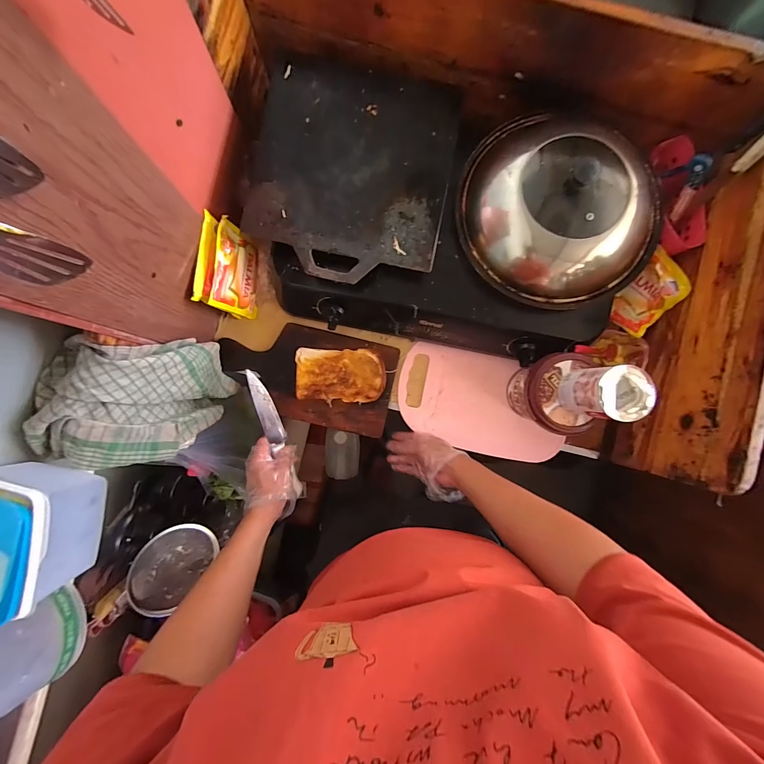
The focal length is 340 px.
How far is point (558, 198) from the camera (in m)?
0.476
